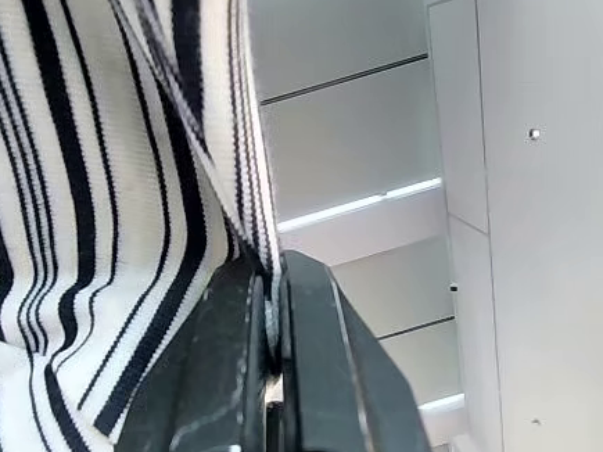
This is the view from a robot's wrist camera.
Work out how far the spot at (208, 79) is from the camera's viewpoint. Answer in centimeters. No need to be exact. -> 7 centimeters
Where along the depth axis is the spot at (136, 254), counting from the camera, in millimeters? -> 103 millimeters
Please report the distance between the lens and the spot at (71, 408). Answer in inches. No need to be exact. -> 4 inches
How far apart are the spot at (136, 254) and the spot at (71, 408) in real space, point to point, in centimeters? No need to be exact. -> 4 centimeters
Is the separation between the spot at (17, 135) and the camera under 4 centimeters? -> no
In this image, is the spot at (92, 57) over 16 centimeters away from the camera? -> no
